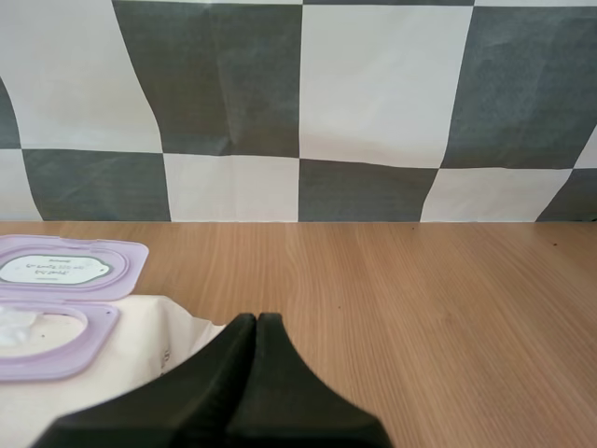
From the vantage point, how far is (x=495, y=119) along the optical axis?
15.04 inches

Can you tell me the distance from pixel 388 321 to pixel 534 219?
296 millimetres

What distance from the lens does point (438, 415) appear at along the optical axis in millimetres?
245

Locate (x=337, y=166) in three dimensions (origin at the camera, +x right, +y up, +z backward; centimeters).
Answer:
(4.2, 7.0, -41.7)

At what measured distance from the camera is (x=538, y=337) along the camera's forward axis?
1.017 feet

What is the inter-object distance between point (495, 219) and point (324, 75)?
0.986 feet

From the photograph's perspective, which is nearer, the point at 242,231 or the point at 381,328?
the point at 381,328

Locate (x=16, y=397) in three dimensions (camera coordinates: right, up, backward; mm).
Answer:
(-142, -85, -179)

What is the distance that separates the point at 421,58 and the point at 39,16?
35.0cm

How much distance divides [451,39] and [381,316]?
268mm

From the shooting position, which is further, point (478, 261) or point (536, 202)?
point (536, 202)

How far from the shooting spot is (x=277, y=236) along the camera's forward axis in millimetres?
430

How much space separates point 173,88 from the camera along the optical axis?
13.98 inches

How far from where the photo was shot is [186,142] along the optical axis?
1.318 ft

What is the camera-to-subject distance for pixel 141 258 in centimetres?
27.3

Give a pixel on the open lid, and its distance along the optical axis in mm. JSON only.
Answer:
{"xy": [65, 267], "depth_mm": 253}

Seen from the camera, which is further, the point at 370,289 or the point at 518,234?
the point at 518,234

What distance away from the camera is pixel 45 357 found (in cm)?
18.8
